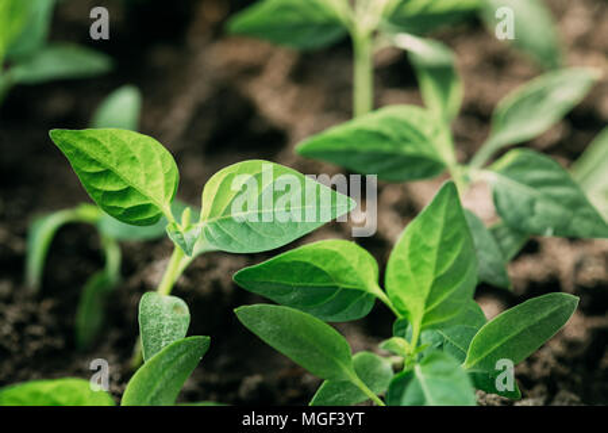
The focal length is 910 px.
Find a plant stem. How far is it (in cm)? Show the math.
Pixel: (165, 291)
Opposite edges: (131, 367), (181, 251)
Size in the image = √((181 - 131)² + (367 - 251)²) = 126 px
True size ≈ 2.9 cm
Depth = focal length × true size / size in the image = 910 × 2.9 / 126 = 20.9 cm
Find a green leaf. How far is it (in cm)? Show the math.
Pixel: (385, 144)
Opposite edges: (297, 146), (450, 144)
Size in the image = √((450 - 297)² + (146 - 144)²) = 153 px
True size ≈ 3.8 cm
Depth = focal length × true size / size in the image = 910 × 3.8 / 153 = 22.6 cm
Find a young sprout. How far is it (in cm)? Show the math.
Pixel: (418, 307)
Opposite edges: (237, 310), (558, 329)
Size in the image = √((558 - 237)² + (329 - 310)²) = 322 px
True size ≈ 6.8 cm
Depth = focal length × true size / size in the image = 910 × 6.8 / 322 = 19.2 cm
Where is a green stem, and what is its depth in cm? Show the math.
Pixel: (362, 75)
Opposite edges: (362, 34), (362, 114)
Size in the image = 114 - 34 = 80 px
True size ≈ 2.4 cm
Depth = focal length × true size / size in the image = 910 × 2.4 / 80 = 27.3 cm
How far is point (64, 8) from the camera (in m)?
0.335
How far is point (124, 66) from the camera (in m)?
0.320
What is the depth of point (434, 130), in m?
0.234
